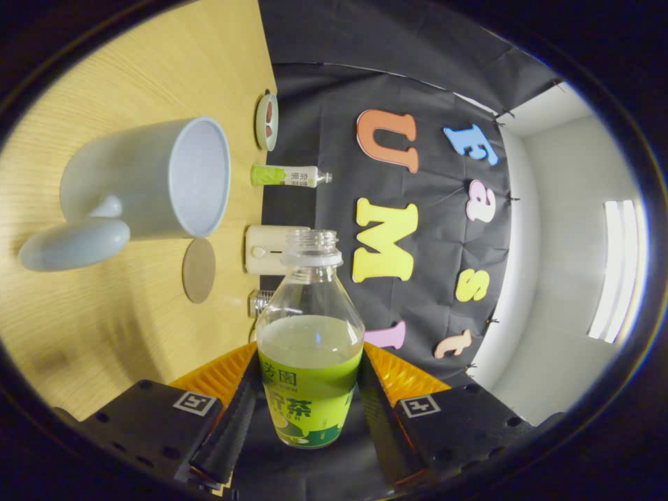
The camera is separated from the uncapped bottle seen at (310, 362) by 94 millimeters.
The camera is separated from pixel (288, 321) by 103 millimeters.
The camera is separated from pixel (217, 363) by 94 millimeters.
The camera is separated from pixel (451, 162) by 870 millimeters.
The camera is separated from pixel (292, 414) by 98 millimeters.
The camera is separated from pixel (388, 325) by 937 millimeters.
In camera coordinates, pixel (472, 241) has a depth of 970 millimeters.
